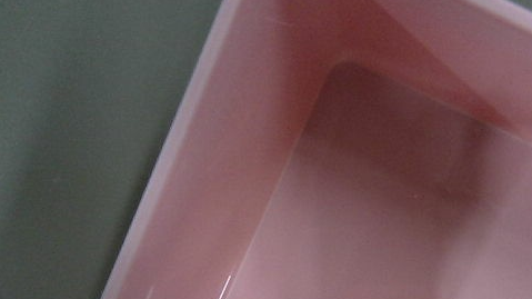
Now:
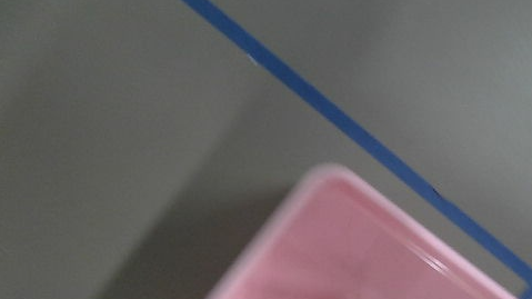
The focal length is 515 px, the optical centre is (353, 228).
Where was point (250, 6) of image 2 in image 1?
out of view
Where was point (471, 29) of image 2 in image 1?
out of view
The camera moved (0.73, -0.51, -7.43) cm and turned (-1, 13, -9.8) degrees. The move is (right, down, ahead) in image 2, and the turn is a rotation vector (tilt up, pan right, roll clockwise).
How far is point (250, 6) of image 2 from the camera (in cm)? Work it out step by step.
Match in image 1: out of view, so can't triangulate
Depth by eye ≈ 28.8 cm
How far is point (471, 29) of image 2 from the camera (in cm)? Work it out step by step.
Match in image 1: out of view, so can't triangulate
Depth by eye ≈ 30.6 cm
